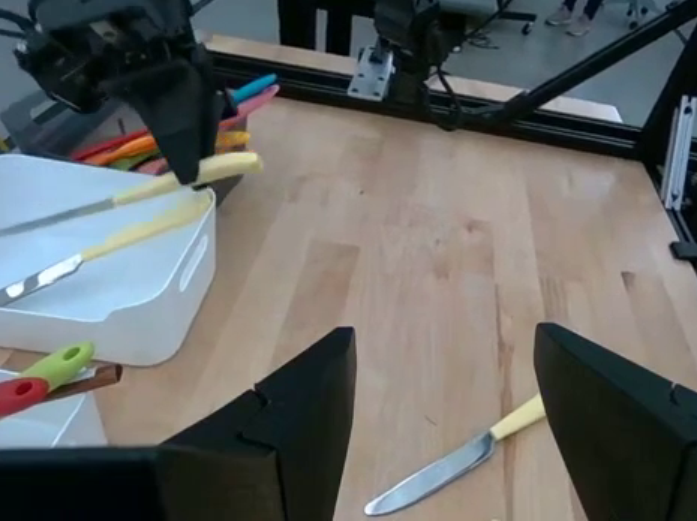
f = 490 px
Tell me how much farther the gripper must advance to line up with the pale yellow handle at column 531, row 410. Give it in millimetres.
Around 211 millimetres forward.

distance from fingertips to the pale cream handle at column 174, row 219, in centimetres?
33.5 centimetres from the fingertips.

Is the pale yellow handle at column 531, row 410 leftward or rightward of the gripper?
Right, I think.

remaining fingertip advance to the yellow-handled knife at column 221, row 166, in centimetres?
That'd be 24.6 centimetres.

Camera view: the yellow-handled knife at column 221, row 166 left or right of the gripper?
The answer is left.

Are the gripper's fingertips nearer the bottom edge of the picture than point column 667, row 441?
No.

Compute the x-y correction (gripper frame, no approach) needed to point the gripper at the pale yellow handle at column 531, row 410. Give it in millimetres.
It's 92 millimetres right and 182 millimetres down in the gripper's frame.

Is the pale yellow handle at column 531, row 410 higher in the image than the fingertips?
No.

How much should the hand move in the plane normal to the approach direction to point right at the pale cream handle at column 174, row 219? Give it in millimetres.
In gripper coordinates, pointing the fingers straight at the pale cream handle at column 174, row 219 calls for a shift of 187 millimetres left and 48 millimetres down.

